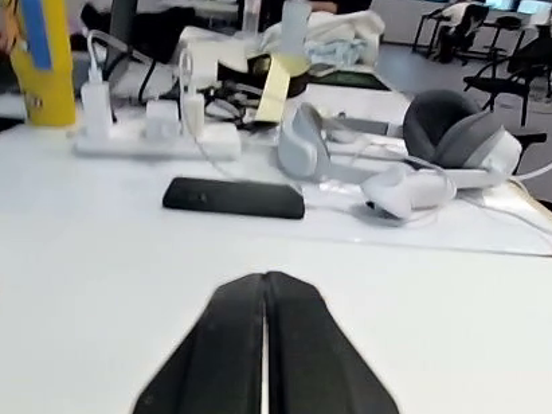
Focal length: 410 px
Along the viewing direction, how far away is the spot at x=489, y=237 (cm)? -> 46.9 centimetres
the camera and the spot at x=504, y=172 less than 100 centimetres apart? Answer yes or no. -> yes
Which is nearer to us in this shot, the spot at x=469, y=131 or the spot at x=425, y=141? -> the spot at x=469, y=131
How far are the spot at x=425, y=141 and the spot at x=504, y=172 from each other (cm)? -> 13.3 centimetres
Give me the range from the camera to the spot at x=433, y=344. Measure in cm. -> 29.4 centimetres
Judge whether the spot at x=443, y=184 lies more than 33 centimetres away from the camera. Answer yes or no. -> yes
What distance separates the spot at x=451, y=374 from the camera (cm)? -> 26.8 centimetres
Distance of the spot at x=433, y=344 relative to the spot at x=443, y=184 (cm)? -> 25.4 centimetres
